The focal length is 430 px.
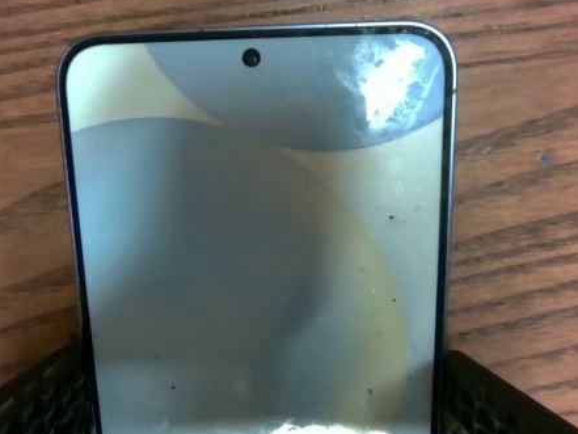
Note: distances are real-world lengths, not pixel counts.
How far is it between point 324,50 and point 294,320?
52 mm

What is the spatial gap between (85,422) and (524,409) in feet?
0.269

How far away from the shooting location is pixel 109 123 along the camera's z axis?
8.1cm

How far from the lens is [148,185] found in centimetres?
8.2

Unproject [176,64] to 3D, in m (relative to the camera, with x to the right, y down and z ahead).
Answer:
(-0.021, -0.028, 0.079)

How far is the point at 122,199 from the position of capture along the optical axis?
3.26 inches

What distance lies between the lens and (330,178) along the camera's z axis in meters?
0.082

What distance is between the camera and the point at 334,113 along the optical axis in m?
0.080

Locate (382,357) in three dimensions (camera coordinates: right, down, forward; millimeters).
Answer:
(19, 29, 89)

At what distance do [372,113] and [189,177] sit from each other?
0.121 ft

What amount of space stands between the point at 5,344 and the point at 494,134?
119 mm

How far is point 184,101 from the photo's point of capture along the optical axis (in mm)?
79

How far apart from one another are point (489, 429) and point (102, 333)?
0.076 metres

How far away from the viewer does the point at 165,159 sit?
3.20 inches

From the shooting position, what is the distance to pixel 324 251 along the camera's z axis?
84 mm

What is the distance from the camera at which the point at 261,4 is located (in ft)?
0.281

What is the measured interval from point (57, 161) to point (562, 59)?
10.8 centimetres

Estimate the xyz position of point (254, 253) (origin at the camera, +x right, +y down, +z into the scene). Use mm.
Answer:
(-7, 7, 84)
